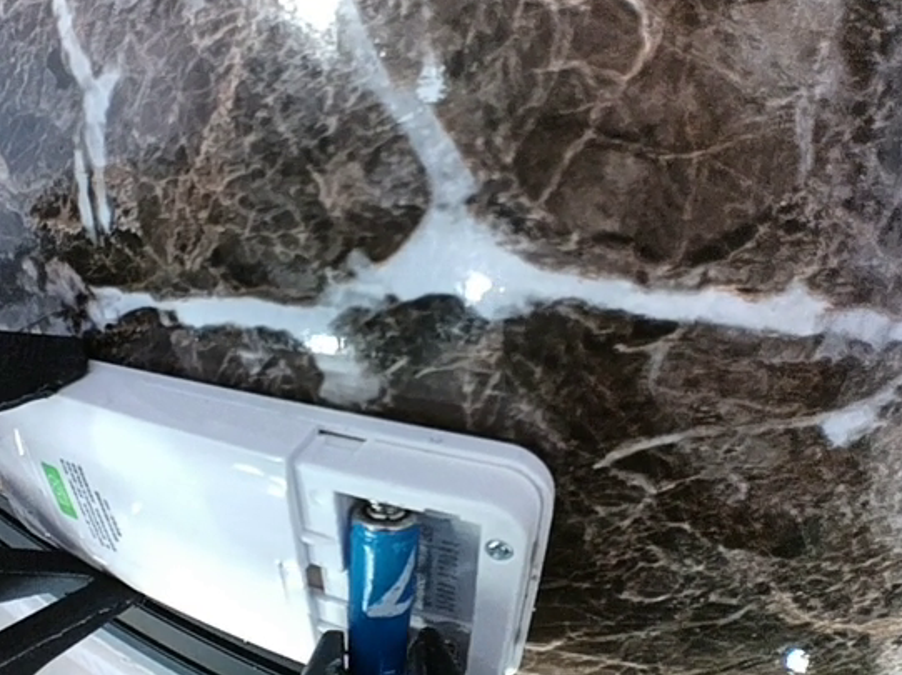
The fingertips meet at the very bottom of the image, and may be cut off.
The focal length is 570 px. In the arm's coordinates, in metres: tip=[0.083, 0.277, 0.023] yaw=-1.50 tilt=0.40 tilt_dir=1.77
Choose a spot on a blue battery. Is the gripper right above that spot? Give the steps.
Blue battery: pixel (384, 532)
Where the gripper would land: (409, 593)
Error right in the image ≈ 0.001 m
Error up in the image ≈ 0.032 m
Image right, in the arm's axes = (cos(yaw), sin(yaw)) = (cos(-1.50), sin(-1.50)) = (0.071, -0.997)
Image up, in the arm's axes = (-sin(yaw), cos(yaw)) = (0.997, 0.071)
Move = error right × image right + error up × image up = 0.001 × (0.071, -0.997) + 0.032 × (0.997, 0.071) = (0.032, 0.001) m
Target = tip + move = (0.083, 0.277) + (0.032, 0.001) = (0.115, 0.278) m
Distance to move = √(0.032² + 0.001²) = 0.032 m
Lined up (within 0.02 m)? 0.032 ≥ 0.02, so no
